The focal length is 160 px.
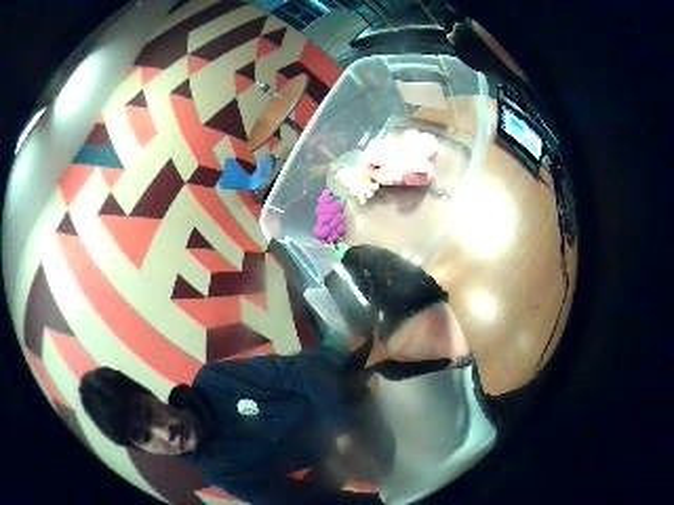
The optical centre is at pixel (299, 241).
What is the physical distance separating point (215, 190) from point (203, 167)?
12.96 inches

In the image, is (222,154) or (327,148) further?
(222,154)

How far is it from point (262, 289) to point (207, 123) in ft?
6.59

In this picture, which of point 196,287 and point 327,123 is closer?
point 327,123

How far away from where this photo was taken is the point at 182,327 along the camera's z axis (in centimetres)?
81.4

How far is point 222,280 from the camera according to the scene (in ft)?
4.20

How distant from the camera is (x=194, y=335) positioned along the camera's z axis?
83.5 cm

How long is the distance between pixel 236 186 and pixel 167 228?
78.7 cm

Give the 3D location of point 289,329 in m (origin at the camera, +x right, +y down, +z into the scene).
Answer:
(-0.083, 0.807, 1.375)

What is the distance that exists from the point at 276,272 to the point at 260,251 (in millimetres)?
301

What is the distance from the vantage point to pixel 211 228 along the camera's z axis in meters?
1.50

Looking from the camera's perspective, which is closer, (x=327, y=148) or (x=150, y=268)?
(x=327, y=148)

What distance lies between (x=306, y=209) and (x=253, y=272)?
132.7 centimetres

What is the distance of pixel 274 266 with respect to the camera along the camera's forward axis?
1.81 metres

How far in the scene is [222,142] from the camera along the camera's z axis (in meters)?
1.69

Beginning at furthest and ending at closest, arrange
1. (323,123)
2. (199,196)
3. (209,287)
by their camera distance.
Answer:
1. (199,196)
2. (209,287)
3. (323,123)

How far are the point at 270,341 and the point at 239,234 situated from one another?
3.686 feet

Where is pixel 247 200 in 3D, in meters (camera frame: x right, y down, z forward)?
(-0.675, -0.536, 2.067)

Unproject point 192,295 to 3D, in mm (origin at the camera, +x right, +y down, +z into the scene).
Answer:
(-768, 396, 1016)

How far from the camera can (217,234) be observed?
152.5cm

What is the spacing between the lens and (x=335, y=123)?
295mm

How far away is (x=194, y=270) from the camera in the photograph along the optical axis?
115.7 cm

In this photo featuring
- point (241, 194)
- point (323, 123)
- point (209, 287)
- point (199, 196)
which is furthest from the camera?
point (241, 194)
